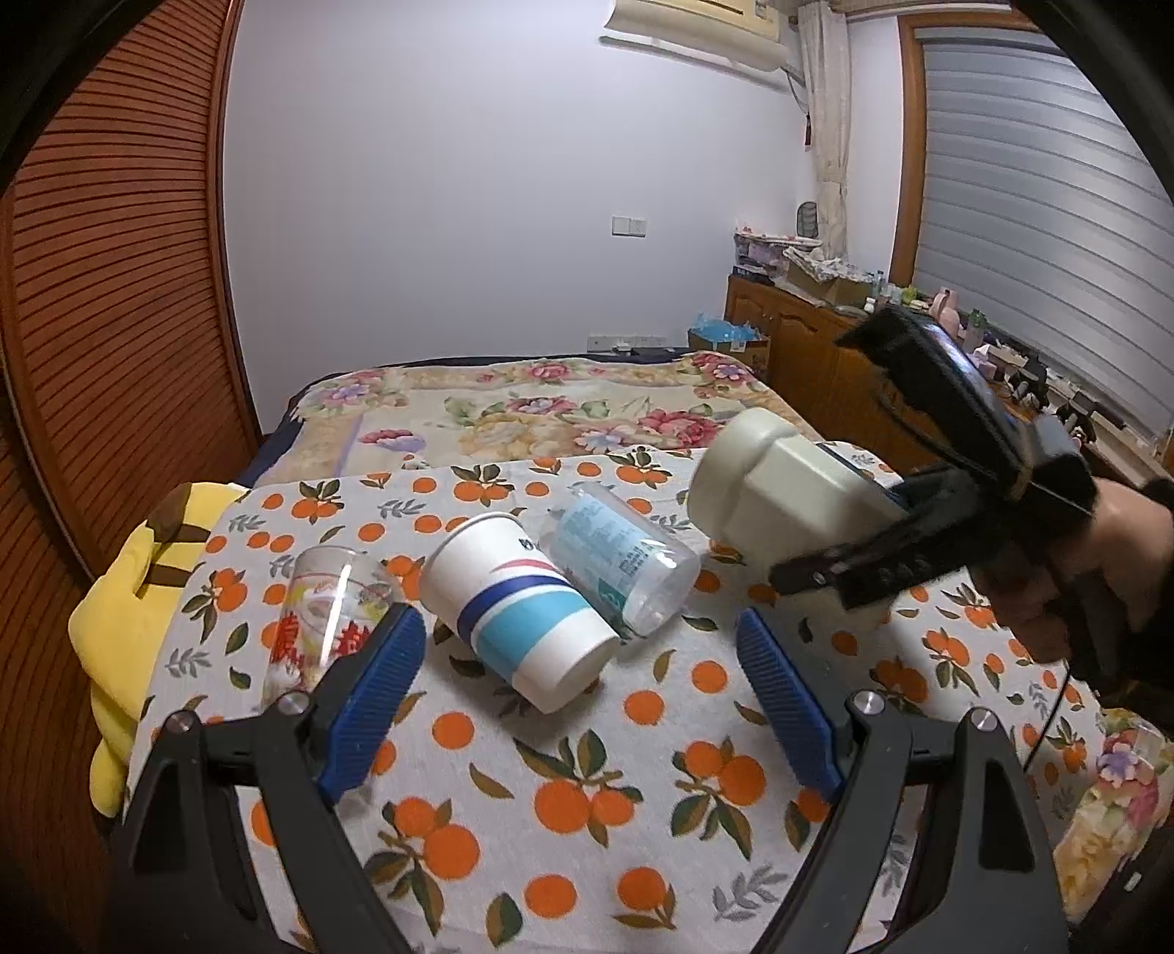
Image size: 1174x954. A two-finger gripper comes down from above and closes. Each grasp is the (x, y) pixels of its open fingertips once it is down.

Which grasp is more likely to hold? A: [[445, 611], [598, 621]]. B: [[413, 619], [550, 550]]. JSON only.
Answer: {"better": "B", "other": "finger_hits_object"}

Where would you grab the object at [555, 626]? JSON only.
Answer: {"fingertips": [[444, 649], [573, 578]]}

